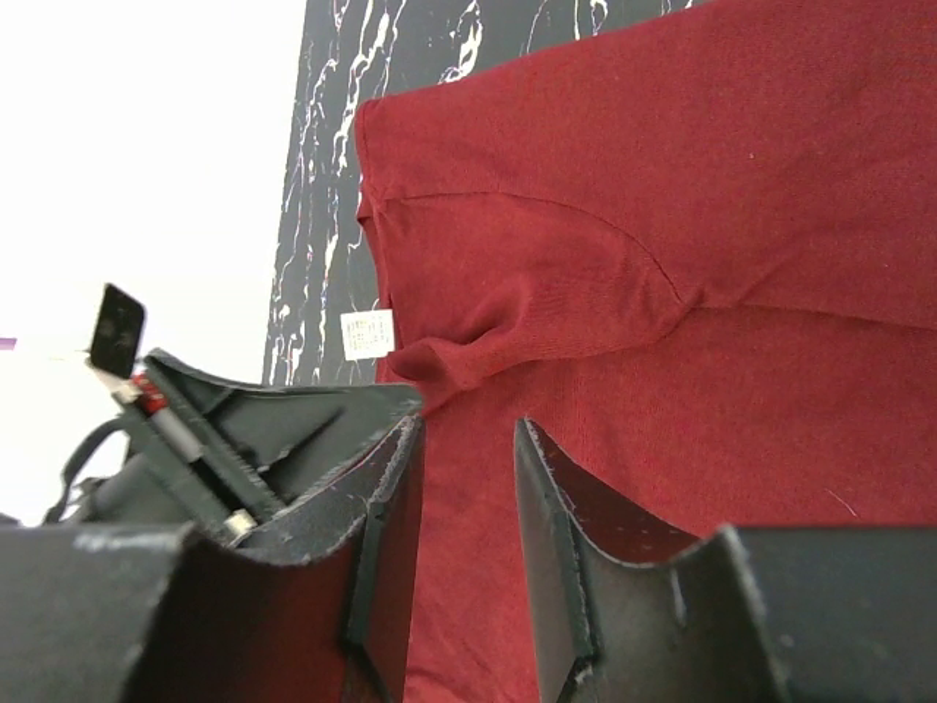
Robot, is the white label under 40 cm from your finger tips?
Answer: Yes
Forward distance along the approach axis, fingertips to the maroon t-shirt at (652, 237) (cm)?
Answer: 9.9
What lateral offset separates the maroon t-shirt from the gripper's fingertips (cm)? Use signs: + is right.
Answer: 7.2
